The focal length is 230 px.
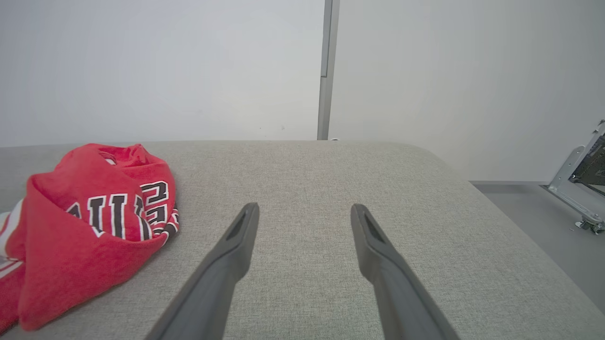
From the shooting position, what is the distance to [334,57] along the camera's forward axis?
1.878 ft

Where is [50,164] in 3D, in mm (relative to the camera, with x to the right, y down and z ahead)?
(-392, -8, 345)

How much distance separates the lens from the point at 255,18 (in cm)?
50.0

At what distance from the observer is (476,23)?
1.776 feet

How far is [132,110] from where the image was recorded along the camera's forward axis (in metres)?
0.585

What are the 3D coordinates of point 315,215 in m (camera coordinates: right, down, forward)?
(0.016, 0.053, 0.271)

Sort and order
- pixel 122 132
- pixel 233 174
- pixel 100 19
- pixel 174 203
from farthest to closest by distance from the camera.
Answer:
pixel 122 132
pixel 100 19
pixel 233 174
pixel 174 203

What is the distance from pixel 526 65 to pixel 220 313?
2.907 ft

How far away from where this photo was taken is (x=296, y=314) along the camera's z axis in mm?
183

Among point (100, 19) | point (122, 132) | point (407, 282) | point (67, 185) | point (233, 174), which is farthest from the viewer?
point (122, 132)

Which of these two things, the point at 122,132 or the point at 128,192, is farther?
the point at 122,132

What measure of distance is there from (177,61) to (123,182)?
438 millimetres

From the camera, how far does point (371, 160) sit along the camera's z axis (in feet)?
1.312

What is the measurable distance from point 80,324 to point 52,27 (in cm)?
63.9

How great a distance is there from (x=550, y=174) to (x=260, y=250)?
112.8 cm

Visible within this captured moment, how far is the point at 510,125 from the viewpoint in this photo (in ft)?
2.281

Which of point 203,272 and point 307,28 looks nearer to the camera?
point 203,272

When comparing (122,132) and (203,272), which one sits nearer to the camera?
(203,272)

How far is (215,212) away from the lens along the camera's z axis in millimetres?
265

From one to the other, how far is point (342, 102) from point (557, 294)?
54.2 cm

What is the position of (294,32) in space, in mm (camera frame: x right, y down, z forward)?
(-15, -310, 520)

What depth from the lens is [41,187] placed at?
188 millimetres

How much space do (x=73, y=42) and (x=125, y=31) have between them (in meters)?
0.125
